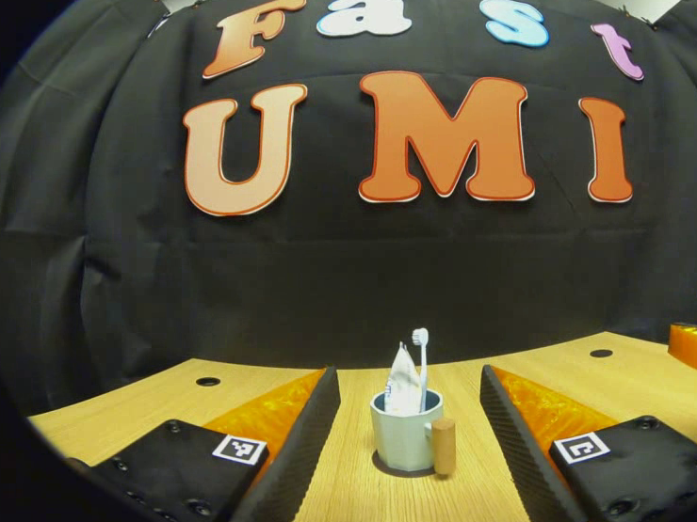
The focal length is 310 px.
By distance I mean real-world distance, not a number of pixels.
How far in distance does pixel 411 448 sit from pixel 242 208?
0.56 meters

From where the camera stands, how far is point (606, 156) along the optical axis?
49.3 centimetres

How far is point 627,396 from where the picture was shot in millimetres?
286

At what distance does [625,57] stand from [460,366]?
1174 millimetres

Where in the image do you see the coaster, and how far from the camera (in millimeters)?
(386, 468), 293 millimeters

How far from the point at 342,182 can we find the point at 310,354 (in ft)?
1.36

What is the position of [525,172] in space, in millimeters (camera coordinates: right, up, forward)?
(367, 213, 533)

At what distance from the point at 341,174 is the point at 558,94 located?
58.0cm

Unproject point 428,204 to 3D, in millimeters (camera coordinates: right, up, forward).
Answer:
(154, 126, 566)

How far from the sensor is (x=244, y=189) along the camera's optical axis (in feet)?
1.93

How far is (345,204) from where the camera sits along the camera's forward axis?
0.58 m

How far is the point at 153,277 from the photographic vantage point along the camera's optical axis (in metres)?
0.65

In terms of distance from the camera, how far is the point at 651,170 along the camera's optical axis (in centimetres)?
47.0

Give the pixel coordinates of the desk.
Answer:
(390, 517)

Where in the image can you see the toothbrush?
[422,362]

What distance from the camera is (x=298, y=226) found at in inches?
23.48

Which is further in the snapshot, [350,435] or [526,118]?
[526,118]

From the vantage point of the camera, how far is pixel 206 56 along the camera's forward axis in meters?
0.58

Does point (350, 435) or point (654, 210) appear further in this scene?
point (654, 210)
